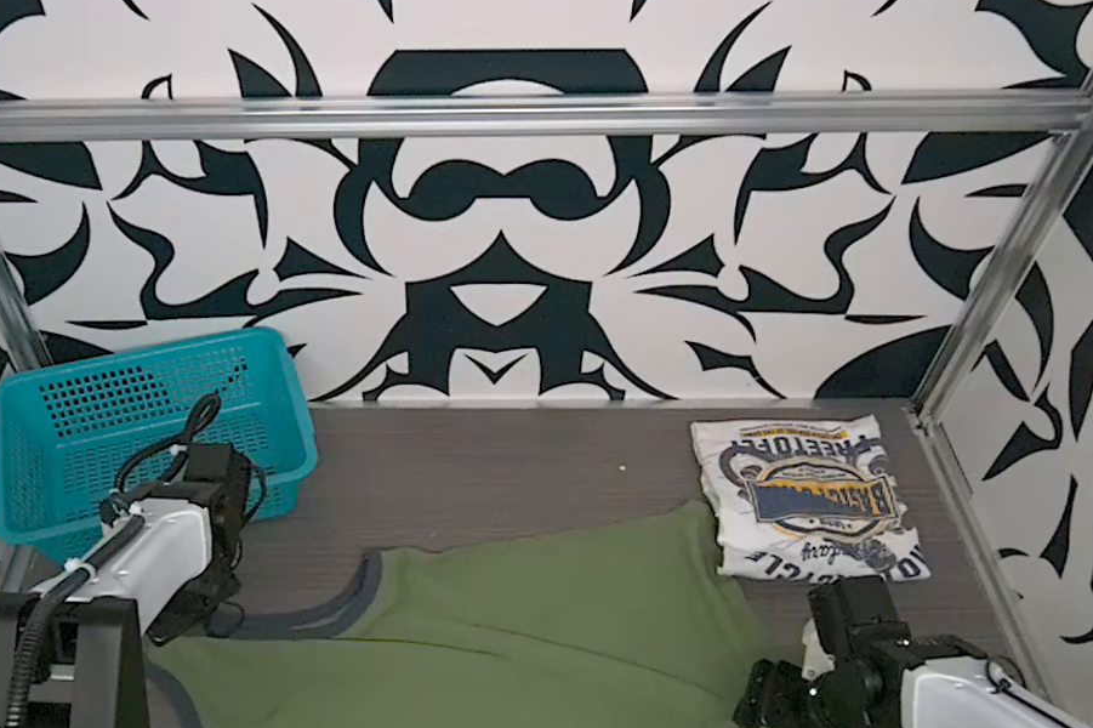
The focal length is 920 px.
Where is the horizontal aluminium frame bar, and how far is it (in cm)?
(652, 115), 95.3 cm
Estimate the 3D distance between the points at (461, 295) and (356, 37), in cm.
34.0
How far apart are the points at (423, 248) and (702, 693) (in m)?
0.60
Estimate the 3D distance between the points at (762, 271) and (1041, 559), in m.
0.46
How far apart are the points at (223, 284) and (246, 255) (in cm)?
5.7
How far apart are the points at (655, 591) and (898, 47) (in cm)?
60.9
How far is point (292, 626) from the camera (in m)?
1.00
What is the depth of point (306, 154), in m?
1.01
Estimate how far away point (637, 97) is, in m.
0.94
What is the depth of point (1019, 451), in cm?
109.2
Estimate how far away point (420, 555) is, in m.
1.06
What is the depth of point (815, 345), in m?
1.21
